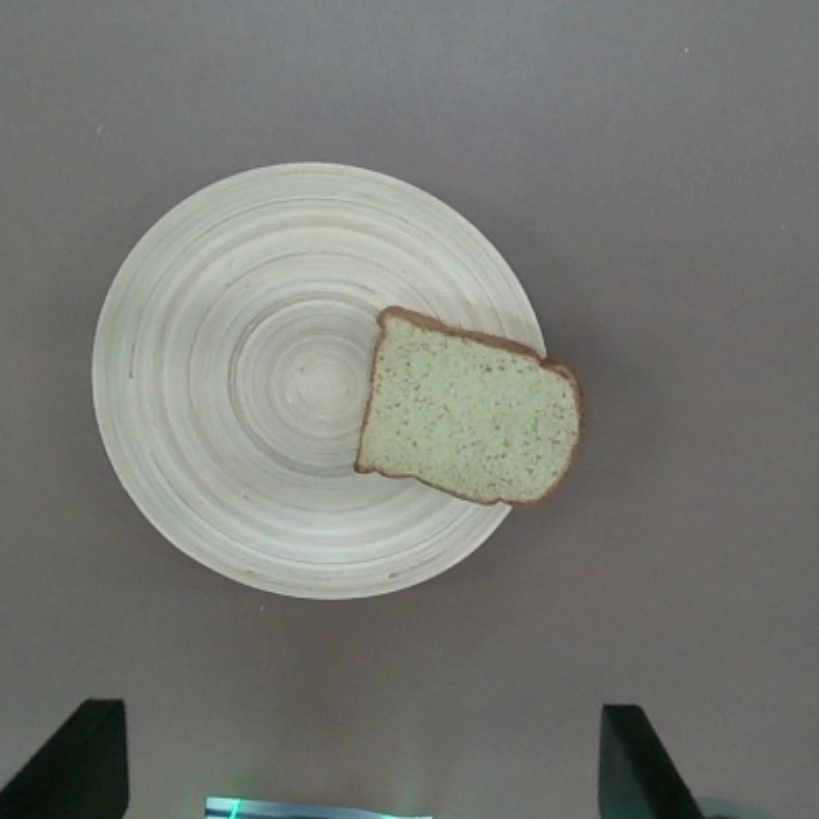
The round beige wooden plate near 234,344: which way does the bread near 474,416 have to move to get there, right or left?
left
From this view, does the bread appear narrower than 200 millimeters?
yes
